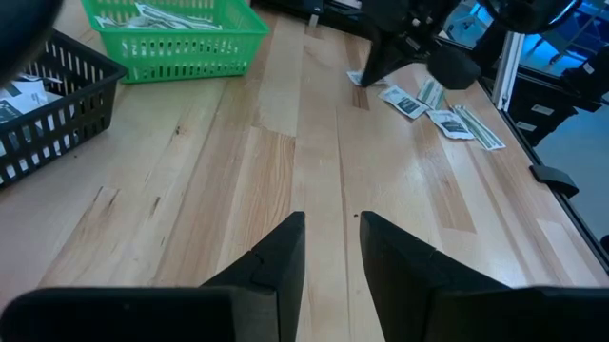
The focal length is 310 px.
Would the black bin @ column 41, row 134 be cut away before the middle if you cropped the photo bit by bit from its left side? -> yes
Sideways bump of the small white packet @ column 394, row 95 with the gripper: leading edge is left or right, camera view? -> right
If this photo were flipped top to bottom, which half would the green bin @ column 164, row 55 appear in, right or left? -> left
The black bin @ column 41, row 134 would linger in the frame longest under a pan in which direction, left or right? -> left
To grab the green bin @ column 164, row 55, should the gripper move toward the left or right side of the image? -> left
